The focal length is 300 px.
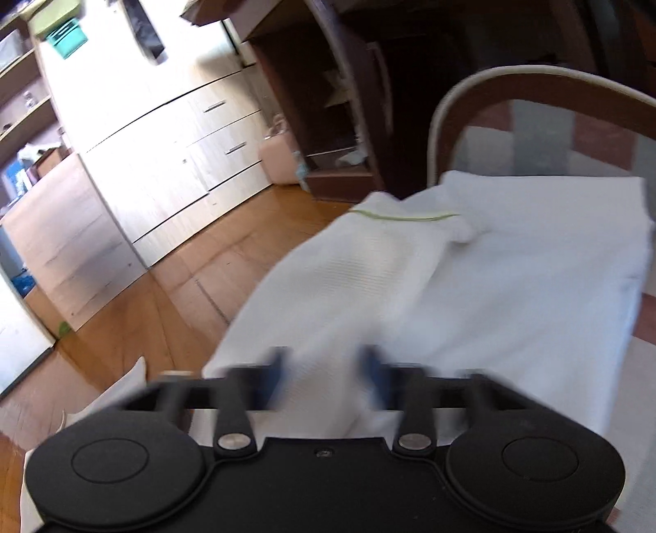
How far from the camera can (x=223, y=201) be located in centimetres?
125.0

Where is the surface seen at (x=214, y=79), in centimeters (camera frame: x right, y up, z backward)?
(-46.6, 87.8, -104.1)

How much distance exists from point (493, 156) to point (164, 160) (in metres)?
1.177

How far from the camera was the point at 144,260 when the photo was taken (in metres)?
1.128

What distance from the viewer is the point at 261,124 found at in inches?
48.29

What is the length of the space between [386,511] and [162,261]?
1286 mm

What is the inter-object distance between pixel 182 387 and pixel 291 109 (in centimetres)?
96.6

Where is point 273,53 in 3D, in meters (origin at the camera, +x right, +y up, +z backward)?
(-0.155, 0.724, -0.755)

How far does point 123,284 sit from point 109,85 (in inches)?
33.43

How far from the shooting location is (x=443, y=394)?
8.0 centimetres

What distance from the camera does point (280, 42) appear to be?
748 mm

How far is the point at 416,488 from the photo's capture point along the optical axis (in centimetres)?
4.4

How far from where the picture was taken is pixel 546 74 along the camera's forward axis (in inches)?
8.21

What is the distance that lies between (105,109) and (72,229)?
0.496 metres

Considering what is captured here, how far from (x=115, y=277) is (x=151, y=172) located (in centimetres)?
45.7

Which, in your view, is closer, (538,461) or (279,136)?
(538,461)

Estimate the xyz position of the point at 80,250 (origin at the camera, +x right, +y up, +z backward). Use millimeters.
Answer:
(-978, 138, -954)

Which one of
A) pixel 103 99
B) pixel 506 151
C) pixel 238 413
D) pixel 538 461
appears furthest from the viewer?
pixel 103 99

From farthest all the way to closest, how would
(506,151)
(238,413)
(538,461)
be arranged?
(506,151), (238,413), (538,461)

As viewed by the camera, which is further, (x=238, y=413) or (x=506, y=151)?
(x=506, y=151)

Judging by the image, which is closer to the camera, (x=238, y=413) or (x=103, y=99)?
(x=238, y=413)

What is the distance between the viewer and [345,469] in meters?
0.050

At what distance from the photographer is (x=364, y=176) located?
0.696m
